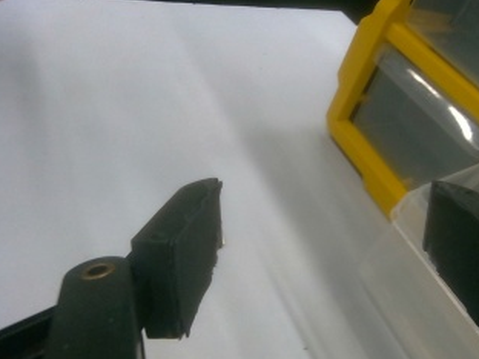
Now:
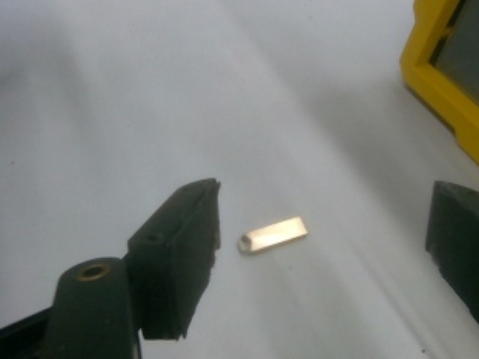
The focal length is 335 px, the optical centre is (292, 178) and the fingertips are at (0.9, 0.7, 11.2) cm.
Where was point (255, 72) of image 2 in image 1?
[204, 107]
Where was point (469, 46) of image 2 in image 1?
[377, 111]
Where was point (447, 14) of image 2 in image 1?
[361, 85]
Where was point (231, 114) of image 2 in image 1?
[176, 139]
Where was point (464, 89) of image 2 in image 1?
[373, 145]
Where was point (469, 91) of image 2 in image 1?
[376, 146]
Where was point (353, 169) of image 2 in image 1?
[275, 198]
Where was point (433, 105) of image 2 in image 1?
[348, 154]
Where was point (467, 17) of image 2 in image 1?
[377, 90]
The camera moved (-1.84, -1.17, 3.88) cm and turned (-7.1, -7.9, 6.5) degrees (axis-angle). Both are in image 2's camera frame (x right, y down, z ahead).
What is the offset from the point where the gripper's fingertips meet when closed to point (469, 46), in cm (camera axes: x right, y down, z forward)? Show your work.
Match in image 1: (377, 111)
Lens distortion: small
Without the rotation = (377, 111) rotated by (7.1, 7.9, -6.5) degrees = (421, 49)
Disparity in x = 421 - 469 = -48 px
Pixels from centre = 421 - 292 = 129 px
Depth = (focal length * move right - pixels from centre * move ahead) / disparity = (335 * (-1.84) - 129 * 3.88) / (-48) = (-616.4 - 500.52) / (-48) = -1116.92 / (-48) = 23.3 cm
Right of the camera = (x - centre x) * depth / focal length = (469 - 292) * 23.3 / 335 = 12.3 cm
Down from the camera = (y - centre y) * depth / focal length = (46 - 178) * 23.3 / 335 = -9.2 cm
From the fingertips = (right, down, depth) - fingertips = (12.3, -9.2, 23.3) - (0.9, 0.7, 11.2) = (11.4, -9.9, 12.1) cm
Between the fingers? no
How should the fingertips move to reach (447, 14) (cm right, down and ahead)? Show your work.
Match in image 1: (361, 85)
Lens distortion: small
Without the rotation = (361, 85) rotated by (7.1, 7.9, -6.5) degrees = (401, 23)
Disparity in x = 401 - 447 = -46 px
Pixels from centre = 401 - 292 = 109 px
Depth = (focal length * move right - pixels from centre * move ahead) / disparity = (335 * (-1.84) - 109 * 3.88) / (-46) = (-616.4 - 422.92) / (-46) = -1039.32 / (-46) = 22.6 cm
Right of the camera ≈ 10.6 cm
Down from the camera ≈ -11.2 cm
From the fingertips = (right, down, depth) - fingertips = (10.6, -11.2, 22.6) - (0.9, 0.7, 11.2) = (9.7, -11.9, 11.4) cm
Between the fingers? no
